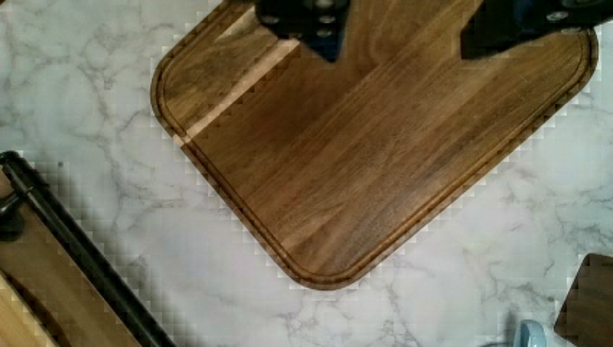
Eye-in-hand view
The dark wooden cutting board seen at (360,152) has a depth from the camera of 0.450 m.
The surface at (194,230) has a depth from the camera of 0.475 m.
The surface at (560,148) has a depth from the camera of 0.440 m.
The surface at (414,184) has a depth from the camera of 0.442 m.
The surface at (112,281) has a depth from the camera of 0.389 m.
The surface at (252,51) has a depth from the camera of 0.474 m.
